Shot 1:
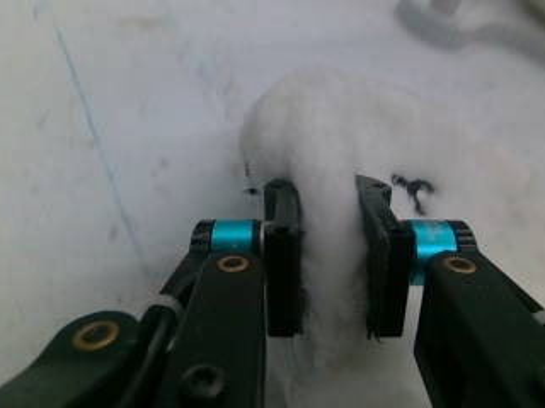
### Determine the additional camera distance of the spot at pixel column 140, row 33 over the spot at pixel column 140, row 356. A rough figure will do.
5 inches

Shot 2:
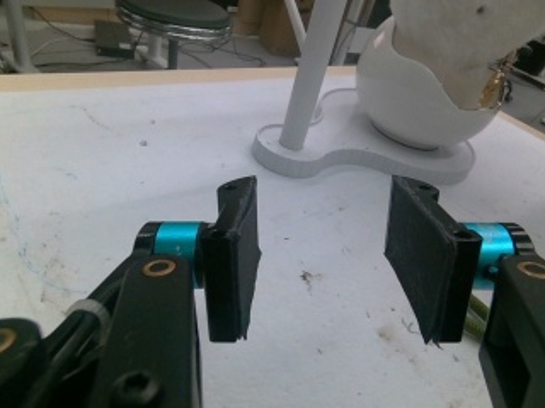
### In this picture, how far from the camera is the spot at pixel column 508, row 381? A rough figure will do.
3 inches

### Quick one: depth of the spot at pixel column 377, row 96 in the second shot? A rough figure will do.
13 inches

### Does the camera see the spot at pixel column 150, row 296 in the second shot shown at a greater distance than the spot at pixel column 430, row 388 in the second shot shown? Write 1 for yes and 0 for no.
0

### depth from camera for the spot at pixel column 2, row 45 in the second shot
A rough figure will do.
62 inches

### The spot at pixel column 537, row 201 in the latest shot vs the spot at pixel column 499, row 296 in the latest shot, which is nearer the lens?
the spot at pixel column 499, row 296 in the latest shot

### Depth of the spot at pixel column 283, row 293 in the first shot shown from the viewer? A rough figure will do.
3 inches

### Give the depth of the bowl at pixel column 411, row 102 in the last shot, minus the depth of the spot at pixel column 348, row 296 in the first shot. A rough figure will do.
8 inches

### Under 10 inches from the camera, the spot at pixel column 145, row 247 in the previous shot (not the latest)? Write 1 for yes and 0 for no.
1

